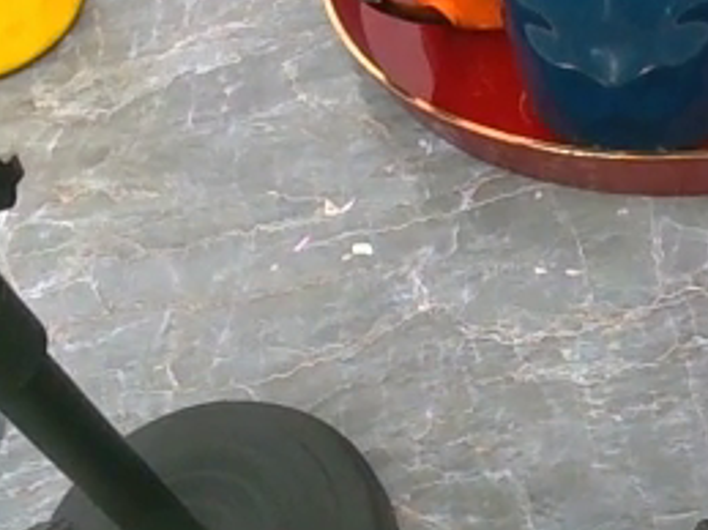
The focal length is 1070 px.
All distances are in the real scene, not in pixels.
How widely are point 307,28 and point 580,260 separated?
7.01 inches

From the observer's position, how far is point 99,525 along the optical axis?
0.31 m

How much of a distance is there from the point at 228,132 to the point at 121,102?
0.201ft

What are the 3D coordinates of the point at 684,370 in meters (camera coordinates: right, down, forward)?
(0.097, 0.031, 0.307)

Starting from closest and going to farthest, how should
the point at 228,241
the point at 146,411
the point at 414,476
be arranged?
the point at 414,476 → the point at 146,411 → the point at 228,241

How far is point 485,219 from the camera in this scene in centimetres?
36.7

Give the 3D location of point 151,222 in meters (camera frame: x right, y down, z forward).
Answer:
(-0.077, -0.015, 0.415)

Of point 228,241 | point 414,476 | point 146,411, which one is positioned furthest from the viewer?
point 228,241

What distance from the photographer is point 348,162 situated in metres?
0.40

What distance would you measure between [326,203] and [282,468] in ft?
0.39

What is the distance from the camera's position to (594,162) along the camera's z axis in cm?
33.8

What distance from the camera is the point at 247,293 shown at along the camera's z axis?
0.38 meters

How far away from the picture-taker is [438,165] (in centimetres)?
39.0

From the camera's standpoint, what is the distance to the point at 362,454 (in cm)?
32.1

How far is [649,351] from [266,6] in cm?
24.8

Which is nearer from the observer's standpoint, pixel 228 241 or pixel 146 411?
pixel 146 411

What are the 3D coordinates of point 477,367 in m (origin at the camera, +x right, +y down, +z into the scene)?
(0.038, 0.032, 0.329)

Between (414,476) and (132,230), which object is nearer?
(414,476)

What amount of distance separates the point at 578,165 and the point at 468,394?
0.08 m

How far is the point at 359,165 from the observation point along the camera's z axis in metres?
0.40

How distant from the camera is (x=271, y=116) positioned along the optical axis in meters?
0.43

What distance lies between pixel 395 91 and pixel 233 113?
86mm
